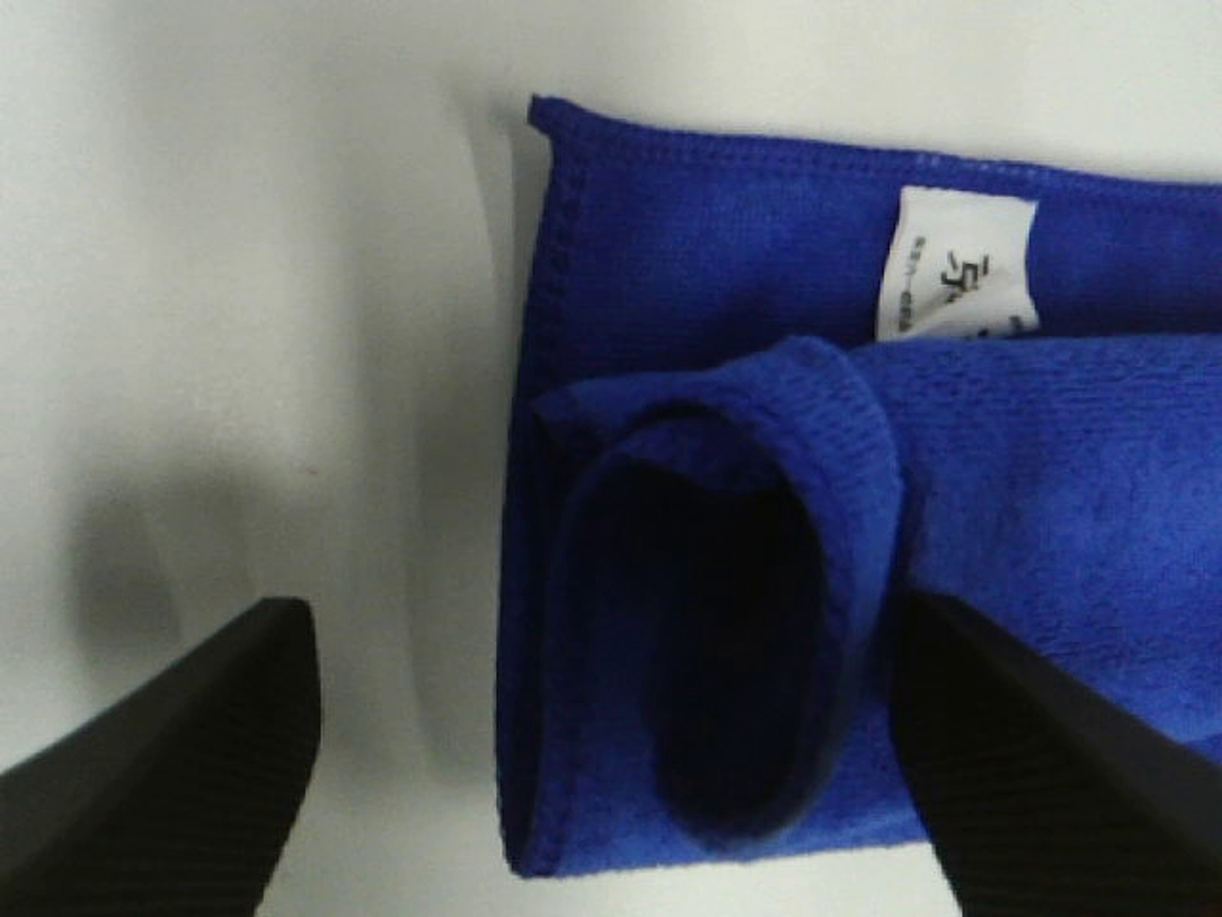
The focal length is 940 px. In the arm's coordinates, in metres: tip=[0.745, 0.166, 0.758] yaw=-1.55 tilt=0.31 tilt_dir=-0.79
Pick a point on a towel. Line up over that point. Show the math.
Towel: pixel (642, 564)
Going straight down, the gripper lands at: (606, 664)
Gap right in the picture ≈ 0.003 m
Gap up in the picture ≈ 0.014 m
Picture right, in the arm's axes = (cos(yaw), sin(yaw)) = (cos(-1.55), sin(-1.55)) = (0.021, -1.000)
Picture up, in the arm's axes = (-sin(yaw), cos(yaw)) = (1.000, 0.021)
Move = gap right × picture right + gap up × picture up = 0.003 × (0.021, -1.000) + 0.014 × (1.000, 0.021) = (0.014, -0.003) m
Target = tip + move = (0.745, 0.166) + (0.014, -0.003) = (0.759, 0.163) m
Length of the move = √(0.014² + (-0.003)²) = 0.014 m
Lined up before moving (within 0.02 m)? 0.014 < 0.02, so yes
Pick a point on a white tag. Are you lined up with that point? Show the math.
White tag: pixel (957, 262)
Going straight down, the gripper lands at: (606, 664)
Gap right in the picture ≈ 0.062 m
Gap up in the picture ≈ 0.052 m
Picture right, in the arm's axes = (cos(yaw), sin(yaw)) = (cos(-1.55), sin(-1.55)) = (0.021, -1.000)
Picture up, in the arm's axes = (-sin(yaw), cos(yaw)) = (1.000, 0.021)
Move = gap right × picture right + gap up × picture up = 0.062 × (0.021, -1.000) + 0.052 × (1.000, 0.021) = (0.053, -0.061) m
Target = tip + move = (0.745, 0.166) + (0.053, -0.061) = (0.798, 0.105) m
Length of the move = √(0.053² + (-0.061)²) = 0.081 m
Lined up (within 0.02 m)? 0.081 ≥ 0.02, so no
